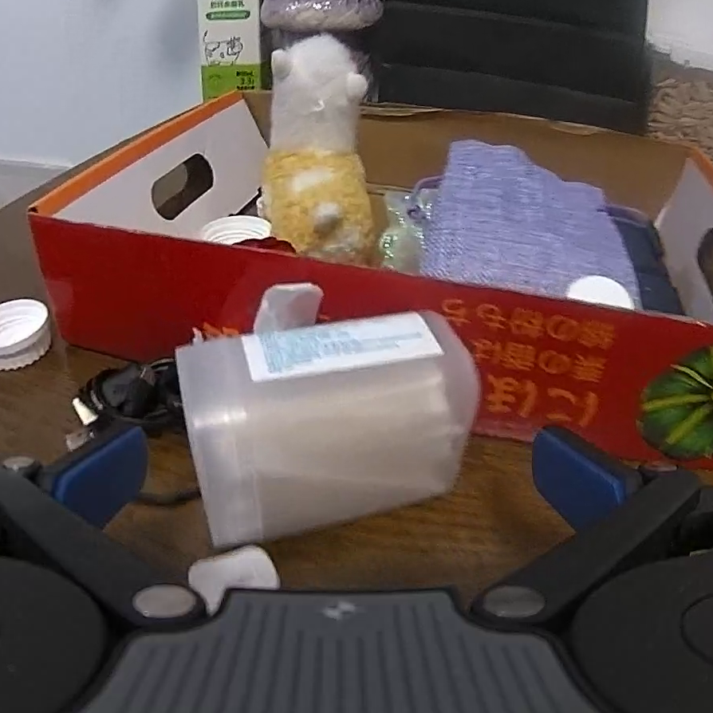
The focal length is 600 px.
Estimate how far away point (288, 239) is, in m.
0.296
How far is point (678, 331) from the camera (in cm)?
17.4
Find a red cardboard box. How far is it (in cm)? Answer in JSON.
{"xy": [541, 350], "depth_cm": 19.3}
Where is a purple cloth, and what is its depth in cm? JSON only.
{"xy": [525, 222], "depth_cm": 26.0}
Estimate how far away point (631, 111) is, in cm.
49.5
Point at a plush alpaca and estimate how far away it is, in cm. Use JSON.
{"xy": [313, 183], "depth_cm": 30.0}
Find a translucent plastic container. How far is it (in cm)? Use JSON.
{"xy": [333, 422], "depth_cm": 15.9}
